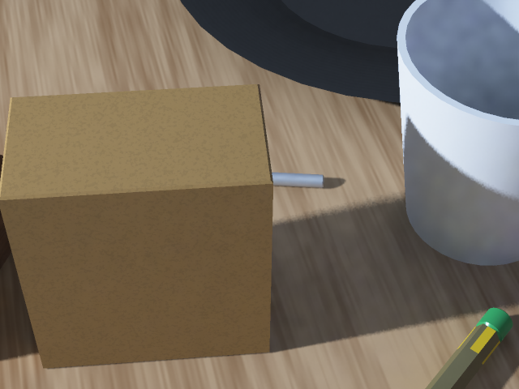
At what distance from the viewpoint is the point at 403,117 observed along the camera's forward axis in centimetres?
37.6

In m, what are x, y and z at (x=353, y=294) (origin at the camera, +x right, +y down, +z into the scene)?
(0.037, 0.039, 0.390)

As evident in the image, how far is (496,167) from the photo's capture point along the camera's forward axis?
34.8 centimetres

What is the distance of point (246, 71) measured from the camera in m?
0.482

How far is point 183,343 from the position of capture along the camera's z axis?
36.1cm

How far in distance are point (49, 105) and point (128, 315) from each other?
0.077 meters

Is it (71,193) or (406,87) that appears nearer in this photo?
(71,193)

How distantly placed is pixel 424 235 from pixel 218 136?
0.406 ft

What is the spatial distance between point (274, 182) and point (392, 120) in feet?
0.230

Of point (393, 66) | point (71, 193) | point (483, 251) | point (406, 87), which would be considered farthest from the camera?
point (393, 66)

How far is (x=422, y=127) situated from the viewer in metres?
0.358

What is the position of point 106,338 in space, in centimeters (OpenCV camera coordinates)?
(-5.4, 5.1, 35.5)

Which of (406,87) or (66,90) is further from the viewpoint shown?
(66,90)

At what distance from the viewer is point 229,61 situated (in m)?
0.487

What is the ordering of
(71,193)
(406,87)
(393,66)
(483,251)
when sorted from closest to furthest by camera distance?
(71,193) < (406,87) < (483,251) < (393,66)

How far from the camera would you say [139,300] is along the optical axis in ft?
1.117

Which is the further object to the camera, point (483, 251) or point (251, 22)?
point (251, 22)

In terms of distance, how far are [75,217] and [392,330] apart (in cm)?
13.5

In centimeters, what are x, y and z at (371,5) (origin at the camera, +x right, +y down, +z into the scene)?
(5.7, -9.7, 51.3)

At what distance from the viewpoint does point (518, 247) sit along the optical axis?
15.43 inches

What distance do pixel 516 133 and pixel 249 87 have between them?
9.0 cm

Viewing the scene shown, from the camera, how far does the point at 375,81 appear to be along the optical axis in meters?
0.458

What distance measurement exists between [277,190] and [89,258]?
0.125m
